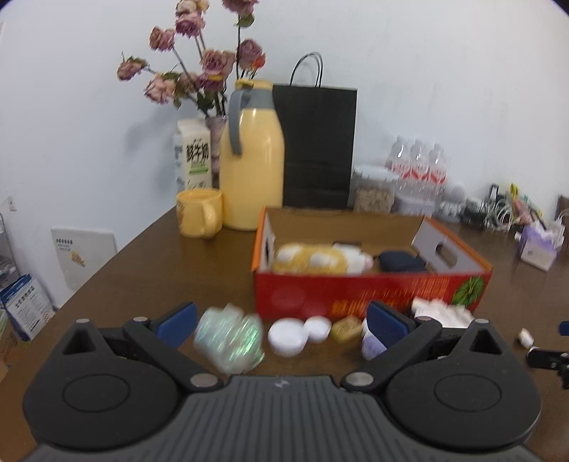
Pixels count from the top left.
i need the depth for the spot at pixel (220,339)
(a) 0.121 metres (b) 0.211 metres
(b) 0.211 metres
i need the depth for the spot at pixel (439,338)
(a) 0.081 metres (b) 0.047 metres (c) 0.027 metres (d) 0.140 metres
(a) 0.081 metres
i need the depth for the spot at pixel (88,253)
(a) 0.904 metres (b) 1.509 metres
(a) 0.904 metres
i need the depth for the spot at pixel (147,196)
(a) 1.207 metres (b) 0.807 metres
(b) 0.807 metres
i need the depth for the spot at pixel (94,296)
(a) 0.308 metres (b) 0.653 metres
(a) 0.308 metres
